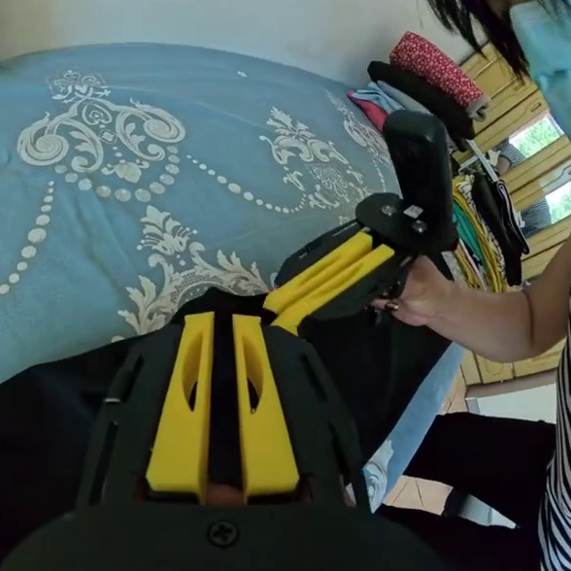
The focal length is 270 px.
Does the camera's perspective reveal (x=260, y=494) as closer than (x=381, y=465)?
Yes

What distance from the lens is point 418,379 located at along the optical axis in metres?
0.481

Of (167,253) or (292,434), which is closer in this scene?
(292,434)

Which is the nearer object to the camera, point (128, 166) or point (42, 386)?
point (42, 386)

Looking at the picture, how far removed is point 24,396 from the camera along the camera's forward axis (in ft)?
0.479

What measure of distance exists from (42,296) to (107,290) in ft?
0.230

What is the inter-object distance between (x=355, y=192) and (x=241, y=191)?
1.071 ft

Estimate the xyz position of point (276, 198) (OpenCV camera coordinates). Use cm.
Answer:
(-1.2, -14.6, 45.7)

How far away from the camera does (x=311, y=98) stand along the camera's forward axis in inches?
29.66

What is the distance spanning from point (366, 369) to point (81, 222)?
0.438 m

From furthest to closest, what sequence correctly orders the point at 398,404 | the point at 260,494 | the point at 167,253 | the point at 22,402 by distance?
the point at 398,404 → the point at 167,253 → the point at 22,402 → the point at 260,494

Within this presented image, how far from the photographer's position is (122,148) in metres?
0.324

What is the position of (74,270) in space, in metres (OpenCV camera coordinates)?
(-0.216, -0.024, 0.230)

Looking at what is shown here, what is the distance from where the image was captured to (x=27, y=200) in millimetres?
221

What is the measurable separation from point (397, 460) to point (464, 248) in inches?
30.77

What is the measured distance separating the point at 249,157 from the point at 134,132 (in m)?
0.197

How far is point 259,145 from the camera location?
49.6 centimetres

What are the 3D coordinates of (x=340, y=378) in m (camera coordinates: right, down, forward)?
(0.080, 0.125, 0.368)

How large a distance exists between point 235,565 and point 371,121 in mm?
1245

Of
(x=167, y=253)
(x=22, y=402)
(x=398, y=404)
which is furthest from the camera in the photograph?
(x=398, y=404)

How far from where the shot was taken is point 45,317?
0.644 ft

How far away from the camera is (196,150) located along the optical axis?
15.75 inches

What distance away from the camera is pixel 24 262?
19.9cm
